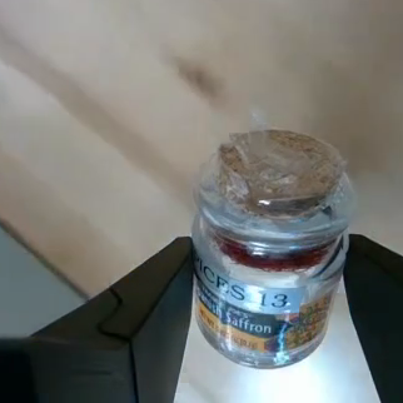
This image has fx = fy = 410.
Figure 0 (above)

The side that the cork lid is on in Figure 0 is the right.
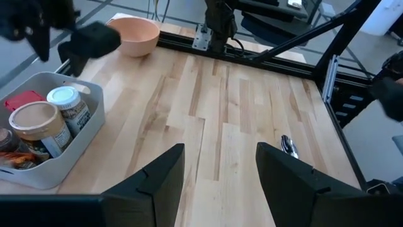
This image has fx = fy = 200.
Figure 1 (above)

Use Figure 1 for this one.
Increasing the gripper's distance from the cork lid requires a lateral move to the right.
